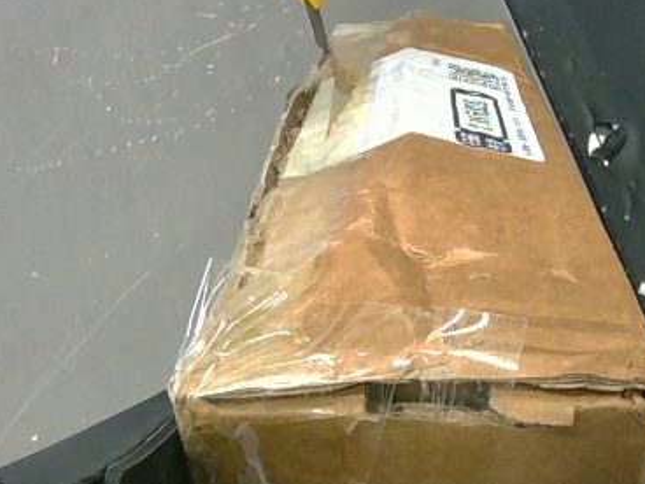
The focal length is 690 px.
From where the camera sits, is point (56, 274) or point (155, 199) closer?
point (155, 199)

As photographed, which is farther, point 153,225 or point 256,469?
point 153,225

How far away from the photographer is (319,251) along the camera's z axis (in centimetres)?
11.3

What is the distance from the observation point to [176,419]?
4.01 inches

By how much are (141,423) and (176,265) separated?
1.112ft

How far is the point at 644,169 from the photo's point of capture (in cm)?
27.0

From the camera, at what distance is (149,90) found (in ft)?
1.56

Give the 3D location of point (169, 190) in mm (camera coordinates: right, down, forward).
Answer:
(-94, -32, 448)

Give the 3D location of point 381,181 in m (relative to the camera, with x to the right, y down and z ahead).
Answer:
(0.011, -0.011, 0.130)

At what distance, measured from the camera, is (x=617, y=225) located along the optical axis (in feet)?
0.90

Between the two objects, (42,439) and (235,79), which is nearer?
(235,79)

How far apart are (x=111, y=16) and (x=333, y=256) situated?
0.46 m

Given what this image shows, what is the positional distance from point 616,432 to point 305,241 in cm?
5.9

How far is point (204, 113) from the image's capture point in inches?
17.32

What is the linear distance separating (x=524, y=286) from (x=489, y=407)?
2.3 cm

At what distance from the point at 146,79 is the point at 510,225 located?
1.323ft

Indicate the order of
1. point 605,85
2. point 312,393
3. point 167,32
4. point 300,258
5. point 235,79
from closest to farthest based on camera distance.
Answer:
point 312,393 → point 300,258 → point 605,85 → point 235,79 → point 167,32

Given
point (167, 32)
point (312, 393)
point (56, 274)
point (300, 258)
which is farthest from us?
point (56, 274)

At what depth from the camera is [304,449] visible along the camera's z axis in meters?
0.09

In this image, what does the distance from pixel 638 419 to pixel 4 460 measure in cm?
51.6

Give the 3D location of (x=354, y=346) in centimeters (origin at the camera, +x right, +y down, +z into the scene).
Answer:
(0.5, 1.4, 9.4)

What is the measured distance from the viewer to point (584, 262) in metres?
0.11

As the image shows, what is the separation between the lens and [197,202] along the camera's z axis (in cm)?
43.2
